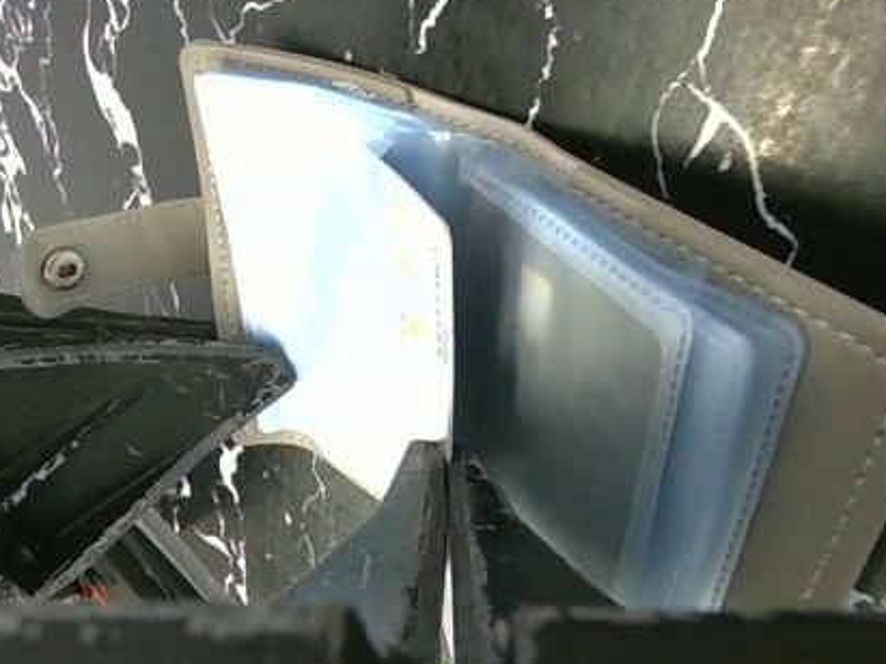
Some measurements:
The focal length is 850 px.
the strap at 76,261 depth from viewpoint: 0.19 m.
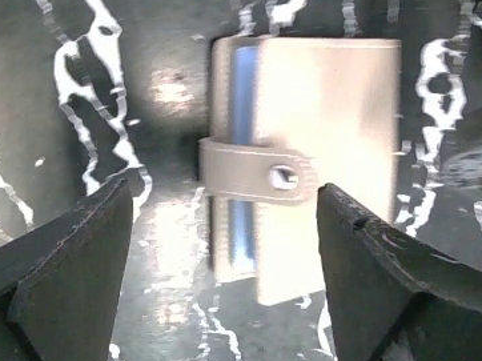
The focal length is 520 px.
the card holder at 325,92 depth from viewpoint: 0.21 m.
